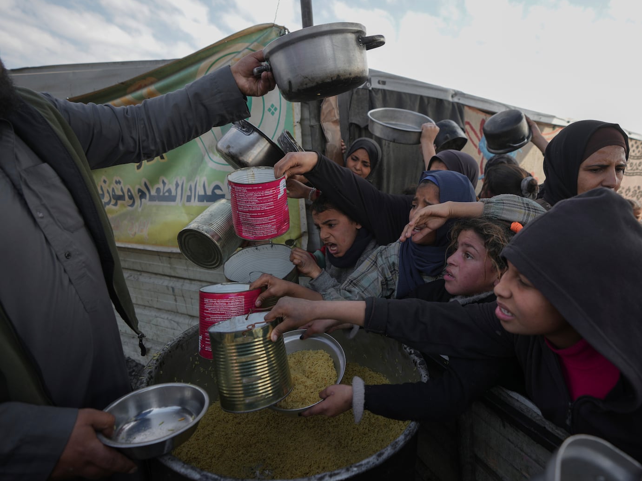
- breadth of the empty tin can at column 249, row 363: 14 centimetres
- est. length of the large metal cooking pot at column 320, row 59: 32 centimetres
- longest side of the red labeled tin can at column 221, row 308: 19 centimetres
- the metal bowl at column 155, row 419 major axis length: 22 centimetres
